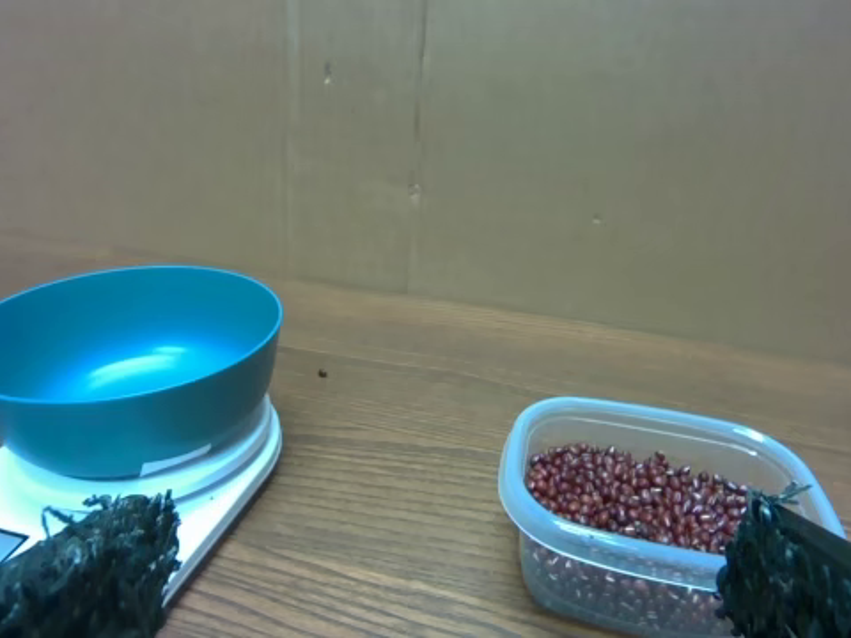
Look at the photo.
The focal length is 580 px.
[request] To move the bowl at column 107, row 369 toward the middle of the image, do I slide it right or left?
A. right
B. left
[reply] A
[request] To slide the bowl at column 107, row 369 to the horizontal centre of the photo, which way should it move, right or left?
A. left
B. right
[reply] B
